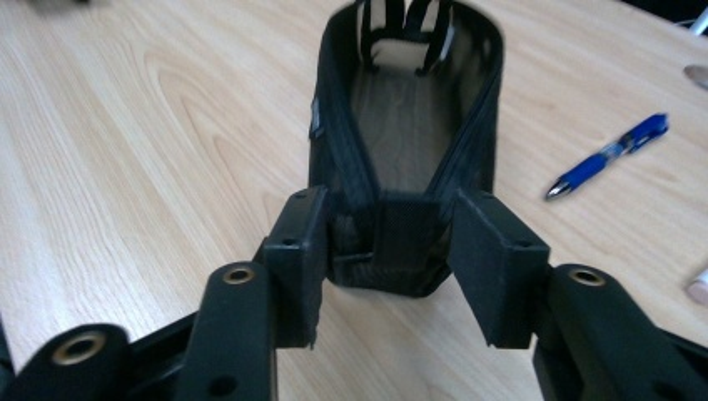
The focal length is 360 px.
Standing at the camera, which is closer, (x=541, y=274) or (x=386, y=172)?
(x=541, y=274)

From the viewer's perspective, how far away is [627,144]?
9.74 inches

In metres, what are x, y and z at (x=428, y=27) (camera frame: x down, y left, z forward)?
(-0.124, -0.054, 0.261)

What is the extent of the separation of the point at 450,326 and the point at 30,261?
0.664 feet

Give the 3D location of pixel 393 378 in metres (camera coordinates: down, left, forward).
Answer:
(0.076, -0.017, 0.153)

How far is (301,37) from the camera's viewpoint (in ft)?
1.036

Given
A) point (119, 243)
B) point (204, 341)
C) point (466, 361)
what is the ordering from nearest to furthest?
1. point (204, 341)
2. point (466, 361)
3. point (119, 243)

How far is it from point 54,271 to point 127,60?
0.586 feet

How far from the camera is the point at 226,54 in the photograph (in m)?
0.292

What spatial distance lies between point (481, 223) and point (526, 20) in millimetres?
378

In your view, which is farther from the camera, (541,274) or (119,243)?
(119,243)

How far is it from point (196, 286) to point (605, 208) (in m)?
0.238

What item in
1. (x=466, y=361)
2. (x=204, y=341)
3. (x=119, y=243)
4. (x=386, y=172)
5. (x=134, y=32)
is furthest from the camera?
(x=134, y=32)

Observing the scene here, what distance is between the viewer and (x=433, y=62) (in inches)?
10.81

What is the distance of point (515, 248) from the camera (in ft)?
0.233

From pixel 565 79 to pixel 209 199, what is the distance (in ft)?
0.985

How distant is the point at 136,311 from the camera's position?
0.163m

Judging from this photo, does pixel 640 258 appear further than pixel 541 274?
Yes

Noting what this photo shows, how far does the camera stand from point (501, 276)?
2.86 inches

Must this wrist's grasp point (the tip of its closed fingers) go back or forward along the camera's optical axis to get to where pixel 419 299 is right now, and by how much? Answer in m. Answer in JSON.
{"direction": "forward", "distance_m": 0.063}

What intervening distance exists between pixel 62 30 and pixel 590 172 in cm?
41.2

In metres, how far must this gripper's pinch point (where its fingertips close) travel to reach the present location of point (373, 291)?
0.073

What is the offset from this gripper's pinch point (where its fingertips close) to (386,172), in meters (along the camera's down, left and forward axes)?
(-0.023, -0.012, 0.113)

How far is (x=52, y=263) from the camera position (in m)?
0.173

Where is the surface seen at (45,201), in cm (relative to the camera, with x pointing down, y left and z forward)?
(0.1, 16.6, 19.4)

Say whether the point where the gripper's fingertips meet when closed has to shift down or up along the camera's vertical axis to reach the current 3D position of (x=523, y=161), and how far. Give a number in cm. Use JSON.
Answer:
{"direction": "up", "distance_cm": 3.2}

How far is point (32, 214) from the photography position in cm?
18.9
